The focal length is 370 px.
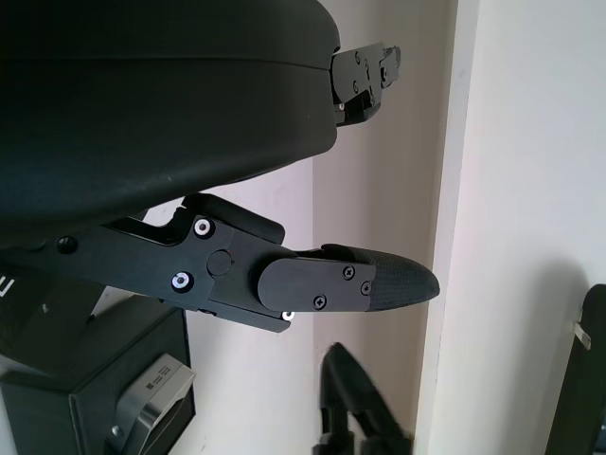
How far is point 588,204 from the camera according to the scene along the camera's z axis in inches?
23.31

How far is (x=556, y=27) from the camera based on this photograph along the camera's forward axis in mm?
506

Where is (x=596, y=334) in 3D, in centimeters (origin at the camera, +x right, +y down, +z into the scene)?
(50.4, 18.8, 63.0)

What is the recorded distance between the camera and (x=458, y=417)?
0.757 metres

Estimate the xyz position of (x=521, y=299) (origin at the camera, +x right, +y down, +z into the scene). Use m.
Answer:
(0.389, 0.133, 0.654)

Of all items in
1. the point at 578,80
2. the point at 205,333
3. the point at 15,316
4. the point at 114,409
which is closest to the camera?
the point at 15,316

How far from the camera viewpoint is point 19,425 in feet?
0.468

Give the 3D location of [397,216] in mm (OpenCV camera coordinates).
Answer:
(144, -12, 563)

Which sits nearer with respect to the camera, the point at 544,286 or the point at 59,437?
the point at 59,437

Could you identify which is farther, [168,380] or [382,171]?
[382,171]

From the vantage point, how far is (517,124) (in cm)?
55.6

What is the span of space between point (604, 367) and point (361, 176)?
51.6 cm

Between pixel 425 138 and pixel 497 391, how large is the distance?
536 millimetres

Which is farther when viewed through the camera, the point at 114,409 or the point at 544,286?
the point at 544,286

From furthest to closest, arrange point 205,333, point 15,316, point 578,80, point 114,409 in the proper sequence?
point 578,80 > point 205,333 > point 114,409 > point 15,316

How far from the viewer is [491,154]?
0.574 metres

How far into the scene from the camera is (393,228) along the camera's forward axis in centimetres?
57.1

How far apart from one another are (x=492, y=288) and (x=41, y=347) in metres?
0.683

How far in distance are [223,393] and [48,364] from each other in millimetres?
250

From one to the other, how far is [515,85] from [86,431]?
625 mm

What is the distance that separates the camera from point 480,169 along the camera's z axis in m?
0.583

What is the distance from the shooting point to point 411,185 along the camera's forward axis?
21.32 inches
